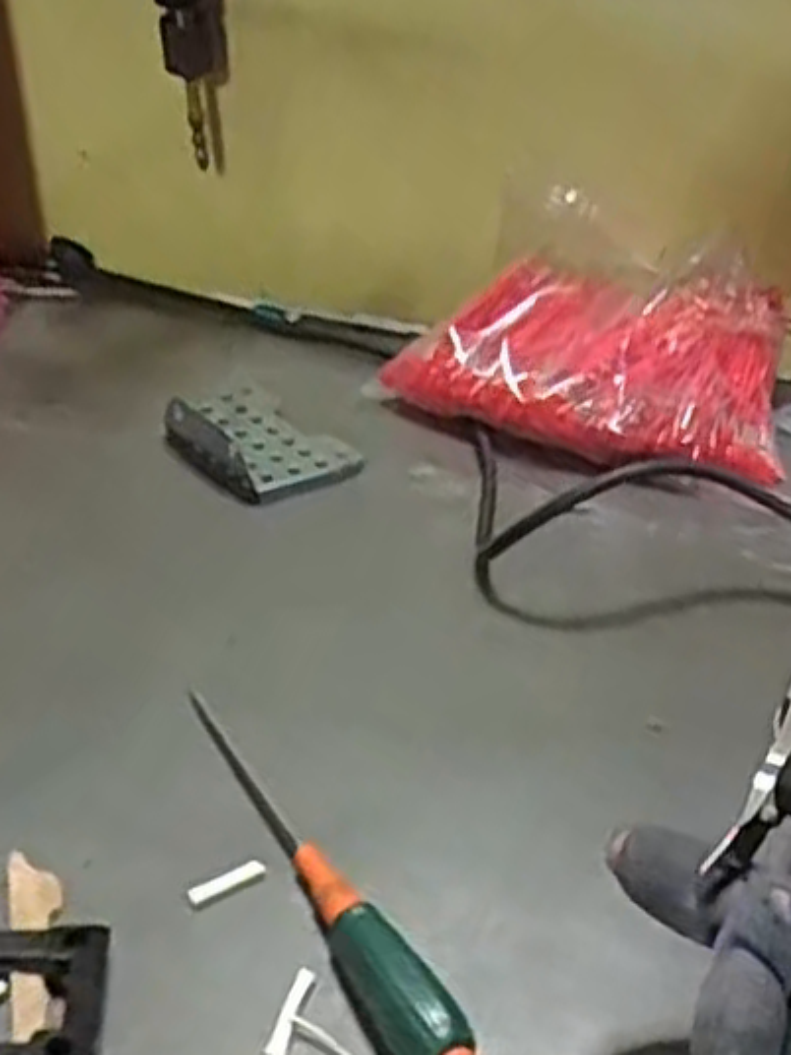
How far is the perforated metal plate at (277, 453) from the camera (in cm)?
49.2
